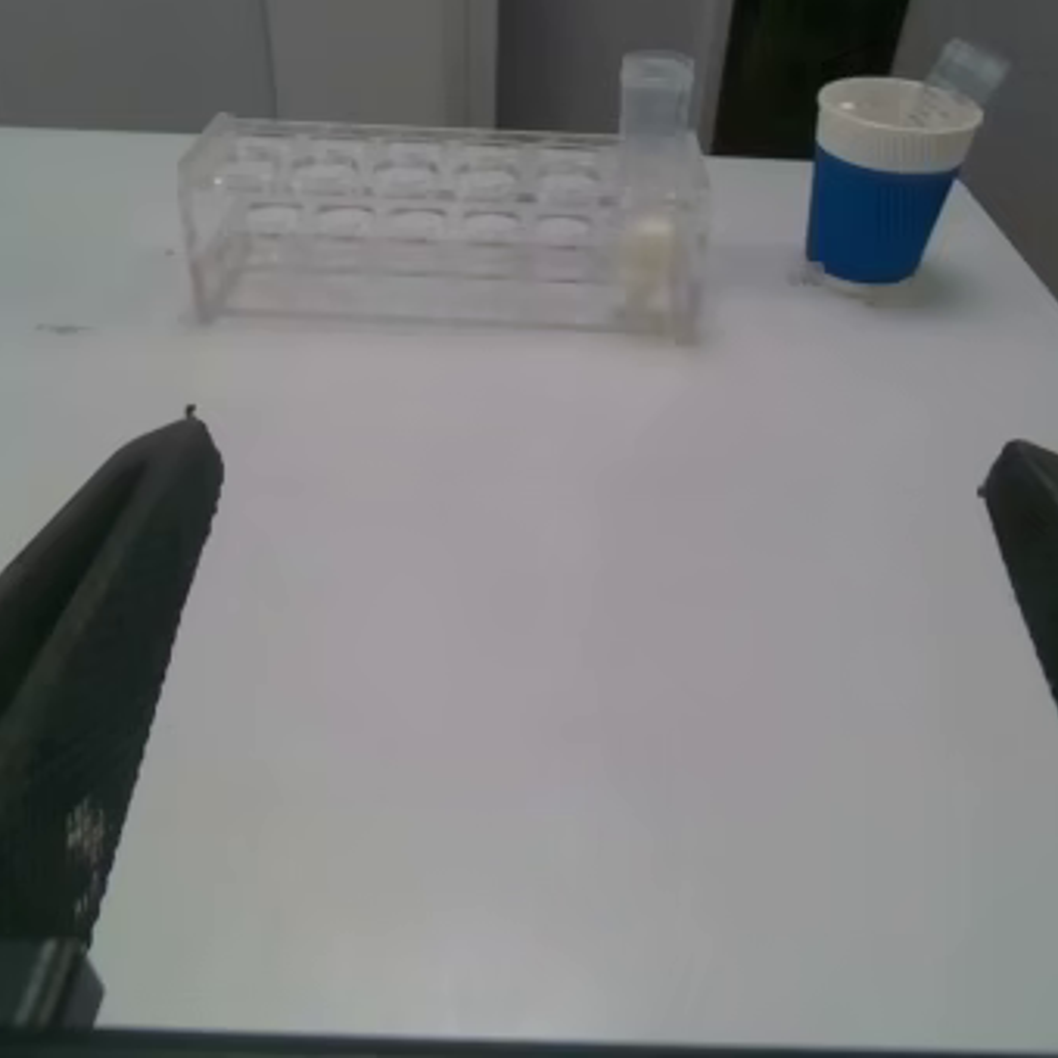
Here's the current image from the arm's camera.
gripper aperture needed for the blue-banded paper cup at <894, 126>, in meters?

Around 0.066 m across.

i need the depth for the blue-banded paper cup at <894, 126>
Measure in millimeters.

459 mm, roughly.

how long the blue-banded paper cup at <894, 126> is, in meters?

My estimate is 0.099 m.

